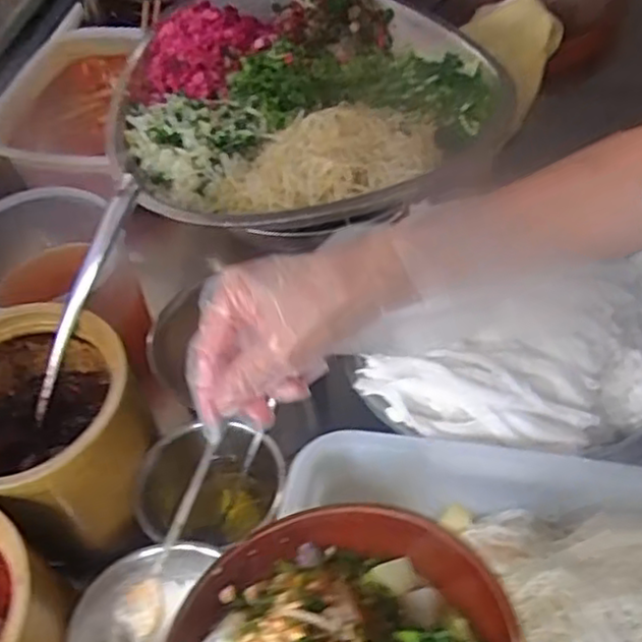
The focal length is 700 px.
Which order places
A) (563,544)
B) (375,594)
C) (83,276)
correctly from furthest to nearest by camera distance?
(83,276)
(563,544)
(375,594)

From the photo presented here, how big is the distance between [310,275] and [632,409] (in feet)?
1.066

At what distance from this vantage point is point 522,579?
19.08 inches

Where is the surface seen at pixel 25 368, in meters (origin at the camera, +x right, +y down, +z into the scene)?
(-0.253, 0.043, 0.599)

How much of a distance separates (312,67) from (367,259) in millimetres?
479

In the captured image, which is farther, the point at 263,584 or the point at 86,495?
the point at 86,495

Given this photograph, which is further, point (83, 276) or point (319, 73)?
point (319, 73)

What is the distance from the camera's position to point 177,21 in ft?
2.696

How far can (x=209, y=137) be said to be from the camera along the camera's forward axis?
2.307 ft

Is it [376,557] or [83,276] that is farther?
[83,276]

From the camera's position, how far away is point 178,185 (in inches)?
27.16

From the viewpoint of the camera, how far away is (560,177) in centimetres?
41.4

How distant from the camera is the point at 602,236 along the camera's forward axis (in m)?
0.417

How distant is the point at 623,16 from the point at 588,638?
106.7 cm

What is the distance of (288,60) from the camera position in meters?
0.785

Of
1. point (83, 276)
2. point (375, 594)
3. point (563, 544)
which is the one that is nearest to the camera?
point (375, 594)

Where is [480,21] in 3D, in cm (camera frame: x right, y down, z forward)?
(22.6, -41.7, 102.8)

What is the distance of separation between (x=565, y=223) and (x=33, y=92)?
30.63 inches

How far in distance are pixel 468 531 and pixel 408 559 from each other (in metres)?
0.158

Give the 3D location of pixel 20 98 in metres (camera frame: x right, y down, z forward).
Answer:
(-0.385, -0.282, 0.923)

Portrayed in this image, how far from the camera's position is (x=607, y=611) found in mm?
429

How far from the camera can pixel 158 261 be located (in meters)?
0.905

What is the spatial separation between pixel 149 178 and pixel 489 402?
389 mm
